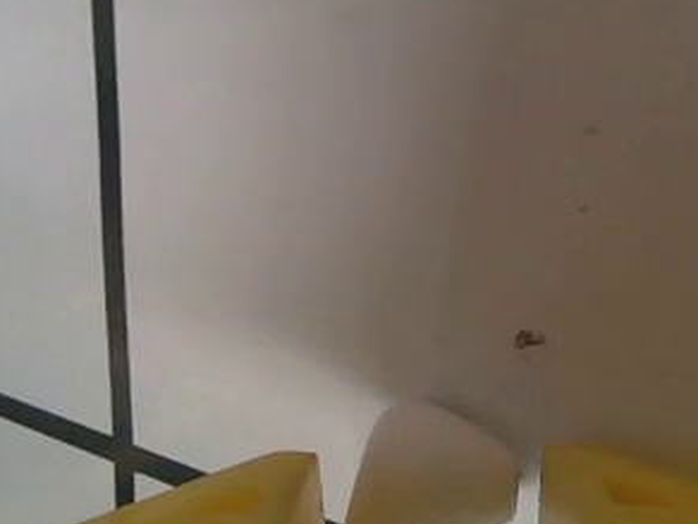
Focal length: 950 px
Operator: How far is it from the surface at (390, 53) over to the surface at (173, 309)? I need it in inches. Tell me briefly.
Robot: About 1.8 inches, straight-line.
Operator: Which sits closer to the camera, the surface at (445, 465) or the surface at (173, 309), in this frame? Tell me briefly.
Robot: The surface at (445, 465) sits closer.
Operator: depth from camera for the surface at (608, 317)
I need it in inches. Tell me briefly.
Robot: 3.6 inches from the camera.
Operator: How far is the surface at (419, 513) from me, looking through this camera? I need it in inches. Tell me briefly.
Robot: The depth is 4.0 inches.
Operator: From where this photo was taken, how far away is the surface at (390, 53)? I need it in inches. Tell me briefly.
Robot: Around 3.8 inches.
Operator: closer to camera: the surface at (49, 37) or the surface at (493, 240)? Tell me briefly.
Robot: The nearer one is the surface at (493, 240).
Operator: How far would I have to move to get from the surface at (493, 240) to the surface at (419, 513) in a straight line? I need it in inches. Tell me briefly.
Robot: Close to 1.2 inches.
